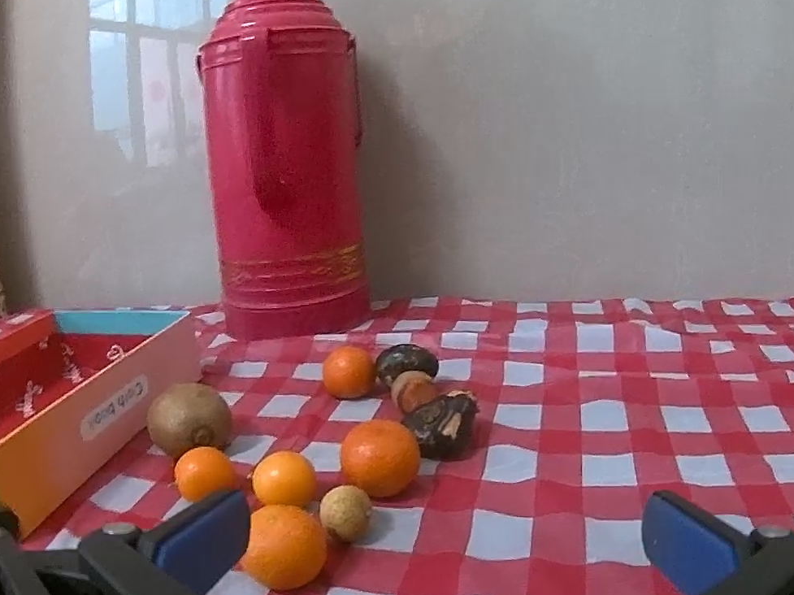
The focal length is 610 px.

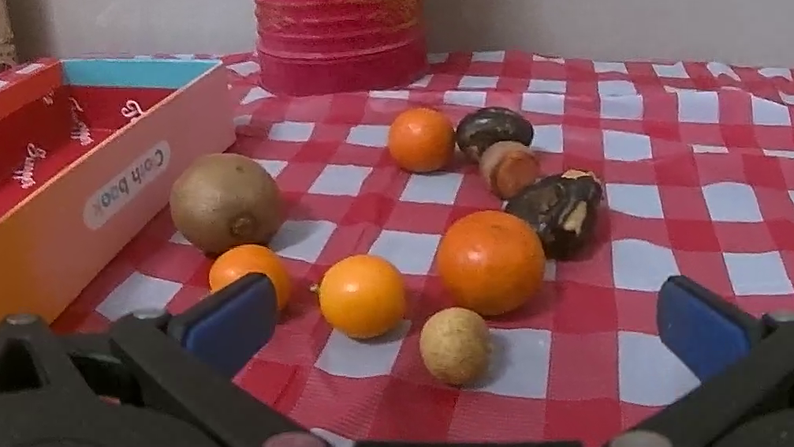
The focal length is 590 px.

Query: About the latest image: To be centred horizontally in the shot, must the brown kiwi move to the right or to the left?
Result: right
